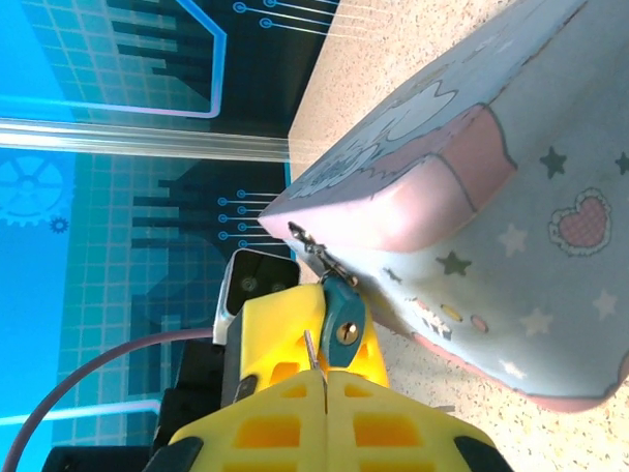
Question: i need the depth for the key at (310, 352)
Answer: 13.9 cm

Question: What's the camera's distance to pixel (317, 353)?
Answer: 14.4 cm

Question: Need to know the nearer one: pixel (231, 312) or pixel (539, 321).
Answer: Pixel (539, 321)

Question: Along the viewing direction, how far away is pixel (8, 193)?
Answer: 74.1 cm

